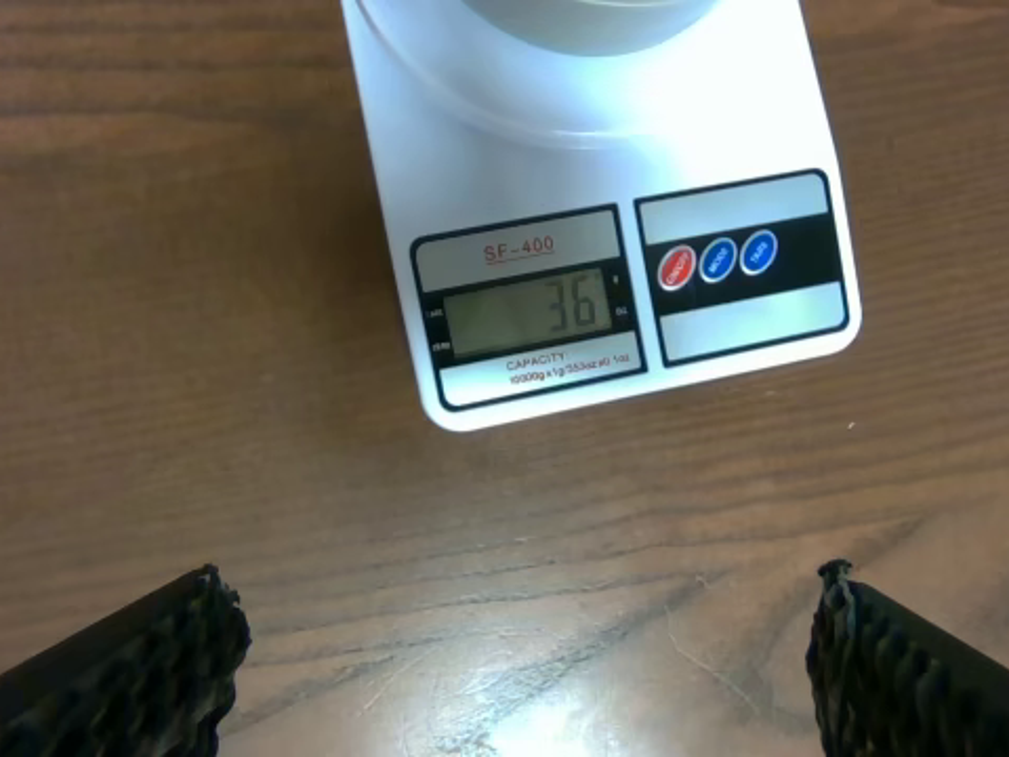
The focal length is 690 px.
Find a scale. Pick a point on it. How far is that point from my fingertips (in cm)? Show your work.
Where the fingertips would meet: at (526, 621), depth ~ 9.5 cm
Scale: at (608, 186), depth ~ 21.8 cm
Forward = object depth - fingertip depth = 21.8 - 9.5 = 12.3 cm
Right of the fingertips ~ 2.5 cm
Down from the fingertips ~ -9.6 cm
Straight-line distance = sqrt(forward**2 + right**2 + down**2) = sqrt(12.3**2 + 2.5**2 + (-9.6)**2) = 15.8 cm
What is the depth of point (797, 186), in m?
0.23
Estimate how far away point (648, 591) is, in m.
0.23
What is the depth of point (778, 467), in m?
0.24
